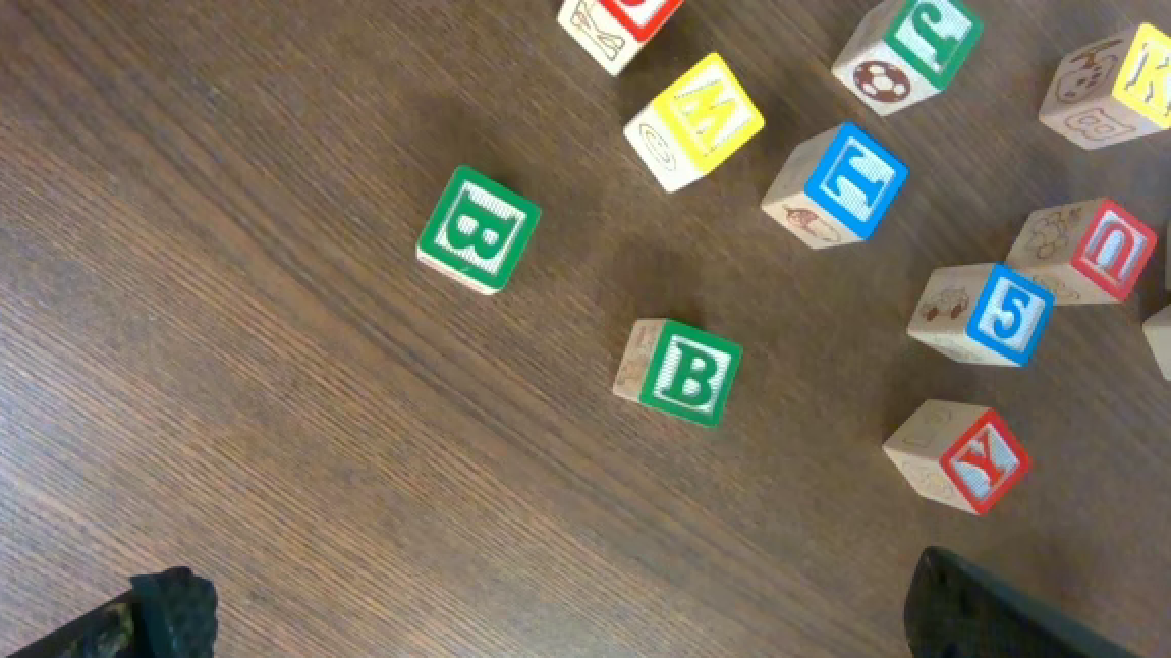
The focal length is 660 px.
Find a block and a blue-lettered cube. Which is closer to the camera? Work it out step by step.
Block: at (699, 121), depth ~ 21.6 cm
Blue-lettered cube: at (980, 318), depth ~ 23.8 cm
Compare the depths: 21.6 < 23.8
Closer to the camera: block
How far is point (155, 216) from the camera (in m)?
0.217
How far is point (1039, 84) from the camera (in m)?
0.273
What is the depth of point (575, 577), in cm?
24.9
